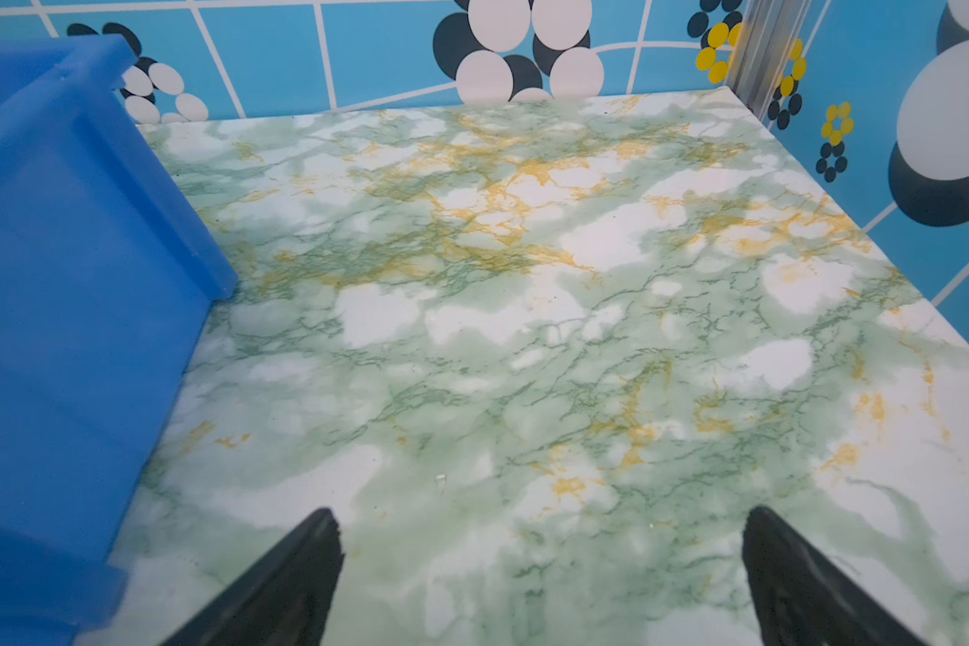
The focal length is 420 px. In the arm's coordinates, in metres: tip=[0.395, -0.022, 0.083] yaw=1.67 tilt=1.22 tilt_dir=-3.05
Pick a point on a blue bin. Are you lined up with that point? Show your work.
Blue bin: pixel (69, 266)
Spot straight below the gripper: (524, 595)
Error right in the picture: about -0.159 m
Error up in the picture: about 0.078 m
Picture right, in the arm's axes = (cos(yaw), sin(yaw)) = (cos(1.67), sin(1.67)) = (-0.099, 0.995)
Picture up, in the arm's axes = (-sin(yaw), cos(yaw)) = (-0.995, -0.099)
Move = error right * picture right + error up * picture up = -0.159 * (-0.099, 0.995) + 0.078 * (-0.995, -0.099) = (-0.062, -0.166) m
Goal = tip + move = (0.395, -0.022) + (-0.062, -0.166) = (0.333, -0.188) m
Distance to move = sqrt((-0.062)^2 + (-0.166)^2) = 0.177 m
Lined up (within 0.02 m)? 0.177 >= 0.02, so no
